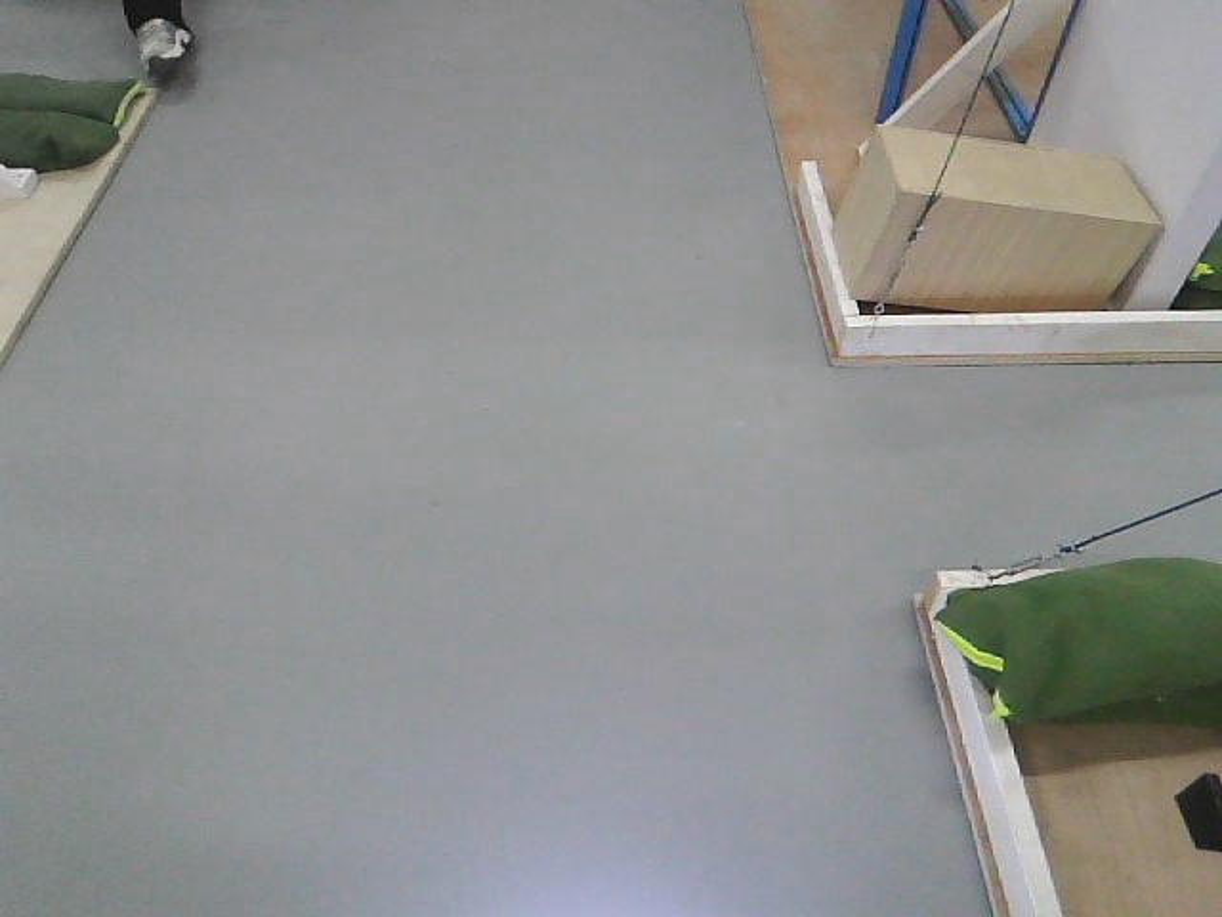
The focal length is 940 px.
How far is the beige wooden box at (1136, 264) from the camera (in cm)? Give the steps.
Edges: (1110, 306), (1163, 222)
Actual size ≈ 18.4 cm
Apparent size = sqrt((1163 - 1110)^2 + (306 - 222)^2) = 99 px
Distance from the camera = focal length * actual size / apparent size = 940 * 18.4 / 99 = 174.7 cm
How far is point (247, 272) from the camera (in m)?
2.024
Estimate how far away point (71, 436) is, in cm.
169.8
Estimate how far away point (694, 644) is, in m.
1.426
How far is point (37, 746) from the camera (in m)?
1.326
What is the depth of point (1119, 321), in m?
1.755
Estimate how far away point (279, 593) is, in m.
1.499
